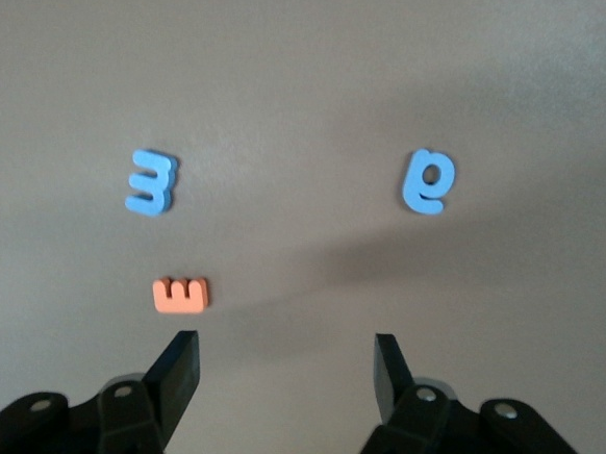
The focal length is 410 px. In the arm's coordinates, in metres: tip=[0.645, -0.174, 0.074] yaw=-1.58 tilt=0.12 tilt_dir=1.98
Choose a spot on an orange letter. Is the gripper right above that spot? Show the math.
Orange letter: at (181, 294)
Spot straight below the gripper: (309, 293)
Gap right in the image ≈ -0.077 m
Gap up in the image ≈ 0.000 m
Image right, in the arm's axes = (cos(yaw), sin(yaw)) = (cos(-1.58), sin(-1.58)) = (-0.009, -1.000)
Image up, in the arm's axes = (-sin(yaw), cos(yaw)) = (1.000, -0.009)
Move = gap right * image right + gap up * image up = -0.077 * (-0.009, -1.000) + 0.000 * (1.000, -0.009) = (0.001, 0.077) m
New position = tip + move = (0.645, -0.174) + (0.001, 0.077) = (0.646, -0.097) m
Distance to move = sqrt(0.001^2 + 0.077^2) = 0.077 m
Lined up (within 0.02 m)? 0.077 >= 0.02, so no
